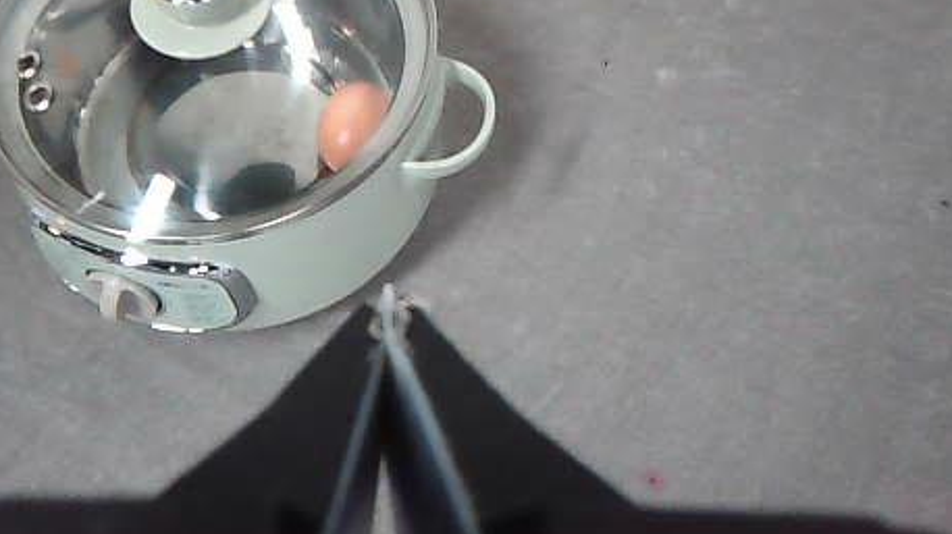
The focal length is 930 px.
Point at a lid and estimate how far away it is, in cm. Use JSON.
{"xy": [206, 57], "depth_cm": 44.9}
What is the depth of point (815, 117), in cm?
61.1
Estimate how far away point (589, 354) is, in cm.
53.5
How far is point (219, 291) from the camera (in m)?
0.459
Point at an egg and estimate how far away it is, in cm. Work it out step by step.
Location: (354, 109)
Opposite edges: (321, 157), (373, 84)
Size in the image = √((373 − 321)² + (157 − 84)²) = 90 px
Real size ≈ 5.2 cm
Depth = focal length × real size ÷ size in the image = 930 × 5.2 ÷ 90 = 53.7 cm
